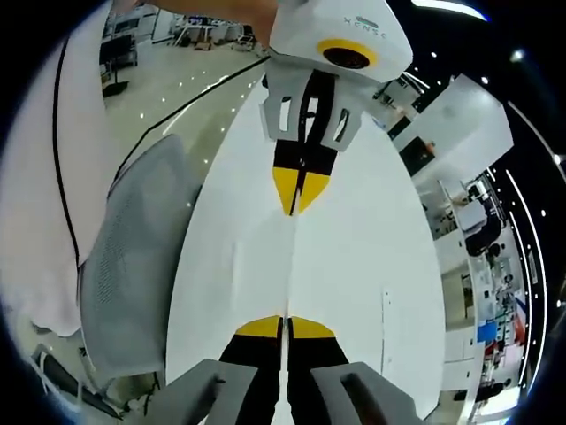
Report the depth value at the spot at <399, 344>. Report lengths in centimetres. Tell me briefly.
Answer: Close to 45.6 cm.
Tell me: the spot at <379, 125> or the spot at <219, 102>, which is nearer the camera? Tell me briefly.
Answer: Closer: the spot at <379, 125>
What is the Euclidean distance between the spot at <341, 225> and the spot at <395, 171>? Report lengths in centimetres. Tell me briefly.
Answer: 78.1 cm or so.
